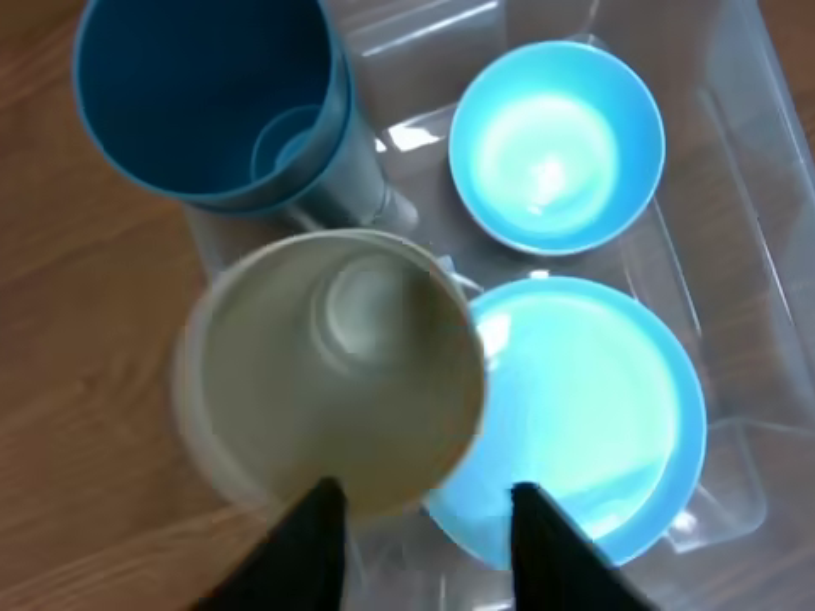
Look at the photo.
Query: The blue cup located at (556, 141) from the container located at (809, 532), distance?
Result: 314 mm
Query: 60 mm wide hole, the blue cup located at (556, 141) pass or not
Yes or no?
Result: No
